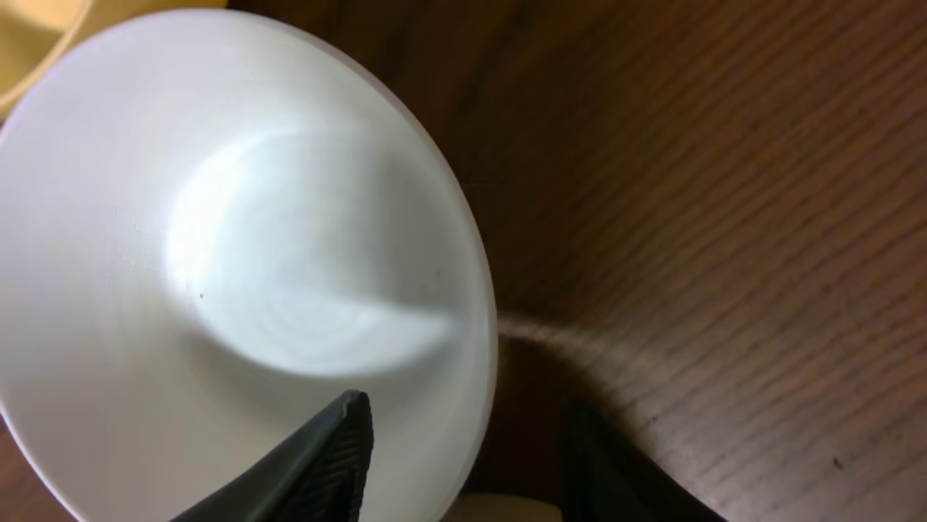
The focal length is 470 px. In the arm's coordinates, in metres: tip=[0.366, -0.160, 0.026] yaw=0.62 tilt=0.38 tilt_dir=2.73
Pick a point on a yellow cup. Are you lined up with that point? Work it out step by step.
Yellow cup: pixel (47, 26)
Going straight down, the gripper lands at: (458, 431)
Gap right in the picture ≈ -0.136 m
Gap up in the picture ≈ 0.100 m
Picture right, in the arm's axes = (cos(yaw), sin(yaw)) = (cos(0.62), sin(0.62)) = (0.814, 0.581)
Picture up, in the arm's axes = (-sin(yaw), cos(yaw)) = (-0.581, 0.814)
Move = gap right * picture right + gap up * picture up = -0.136 * (0.814, 0.581) + 0.100 * (-0.581, 0.814) = (-0.169, 0.002) m
Target = tip + move = (0.366, -0.160) + (-0.169, 0.002) = (0.197, -0.158) m
Length of the move = sqrt((-0.169)^2 + 0.002^2) = 0.169 m
Lined up (within 0.02 m)? 0.169 >= 0.02, so no
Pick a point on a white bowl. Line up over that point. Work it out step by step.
White bowl: pixel (246, 274)
Going straight down, the gripper lands at: (458, 431)
Gap right in the picture ≈ -0.073 m
Gap up in the picture ≈ 0.025 m
Picture right, in the arm's axes = (cos(yaw), sin(yaw)) = (cos(0.62), sin(0.62)) = (0.814, 0.581)
Picture up, in the arm's axes = (-sin(yaw), cos(yaw)) = (-0.581, 0.814)
Move = gap right * picture right + gap up * picture up = -0.073 * (0.814, 0.581) + 0.025 * (-0.581, 0.814) = (-0.074, -0.022) m
Target = tip + move = (0.366, -0.160) + (-0.074, -0.022) = (0.292, -0.182) m
Length of the move = sqrt((-0.074)^2 + (-0.022)^2) = 0.077 m
Lined up to begin with (within 0.02 m)? 0.077 >= 0.02, so no
